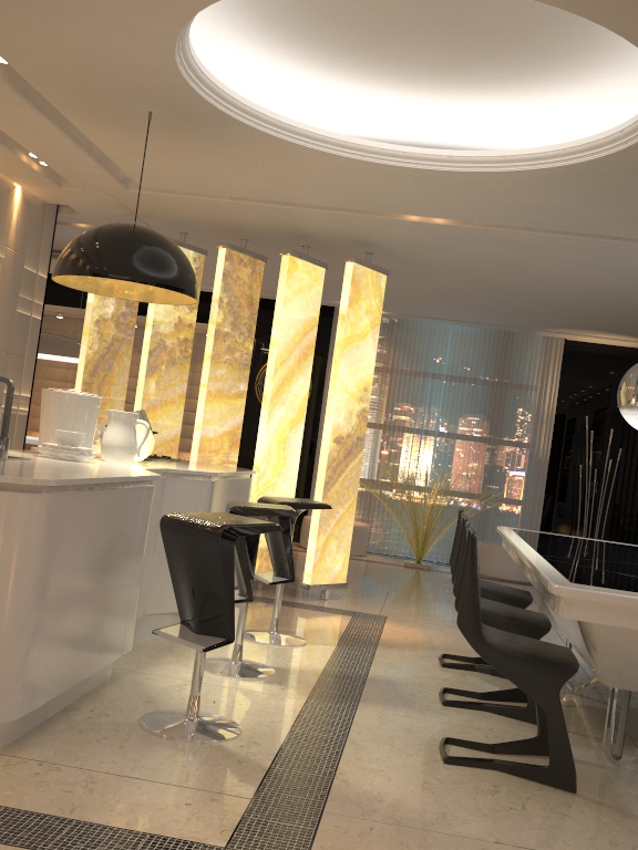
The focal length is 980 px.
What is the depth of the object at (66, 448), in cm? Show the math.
Endpoints: (39, 446), (93, 450)
Real size ≈ 24.3 cm
Size in the image = √((93 − 39)² + (450 − 446)²) = 54 px
Depth = focal length × real size / size in the image = 980 × 24.3 / 54 = 441.0 cm
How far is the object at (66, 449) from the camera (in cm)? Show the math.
Endpoints: (39, 446), (93, 449)
Real size ≈ 24.7 cm
Size in the image = √((93 − 39)² + (449 − 446)²) = 54 px
Depth = focal length × real size / size in the image = 980 × 24.7 / 54 = 448.3 cm
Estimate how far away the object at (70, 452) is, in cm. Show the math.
Endpoints: (37, 451), (95, 454)
Real size ≈ 25.9 cm
Size in the image = √((95 − 37)² + (454 − 451)²) = 58 px
Depth = focal length × real size / size in the image = 980 × 25.9 / 58 = 437.6 cm
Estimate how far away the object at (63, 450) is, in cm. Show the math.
Endpoints: (37, 449), (96, 453)
Real size ≈ 26.9 cm
Size in the image = √((96 − 37)² + (453 − 449)²) = 59 px
Depth = focal length × real size / size in the image = 980 × 26.9 / 59 = 446.8 cm
